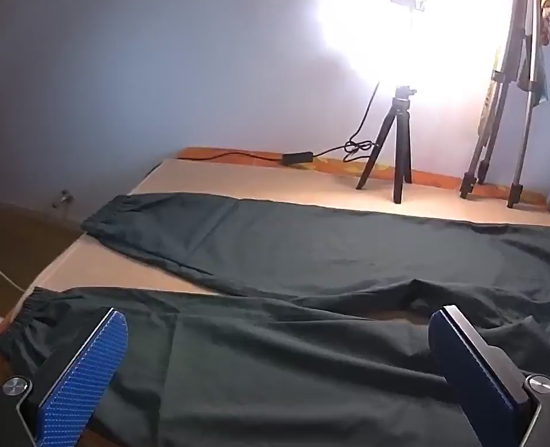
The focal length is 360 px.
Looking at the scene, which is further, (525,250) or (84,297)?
(525,250)

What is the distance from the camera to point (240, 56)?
0.65 meters

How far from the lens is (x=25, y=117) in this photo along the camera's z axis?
85.8 centimetres

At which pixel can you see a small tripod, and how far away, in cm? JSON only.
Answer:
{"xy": [402, 152], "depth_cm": 54.8}

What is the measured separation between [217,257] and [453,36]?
546 mm

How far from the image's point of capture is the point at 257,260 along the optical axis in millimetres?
454

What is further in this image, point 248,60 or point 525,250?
point 248,60

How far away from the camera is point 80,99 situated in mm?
784

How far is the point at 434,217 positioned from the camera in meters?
0.55

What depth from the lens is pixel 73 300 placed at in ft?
1.21

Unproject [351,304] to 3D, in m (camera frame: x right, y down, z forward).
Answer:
(0.082, 0.088, 0.374)

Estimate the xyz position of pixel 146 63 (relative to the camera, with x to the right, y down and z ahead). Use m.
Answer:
(-0.285, -0.351, 0.696)

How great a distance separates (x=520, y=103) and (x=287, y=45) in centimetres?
47.4

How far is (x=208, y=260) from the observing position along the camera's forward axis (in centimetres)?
45.1

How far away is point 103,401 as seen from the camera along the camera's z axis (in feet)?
0.91

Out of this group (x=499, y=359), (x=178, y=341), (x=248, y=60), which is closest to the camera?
(x=499, y=359)

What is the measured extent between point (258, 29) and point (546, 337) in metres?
0.67

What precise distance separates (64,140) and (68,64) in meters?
0.23

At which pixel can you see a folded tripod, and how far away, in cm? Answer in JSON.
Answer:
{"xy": [514, 56], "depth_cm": 45.6}
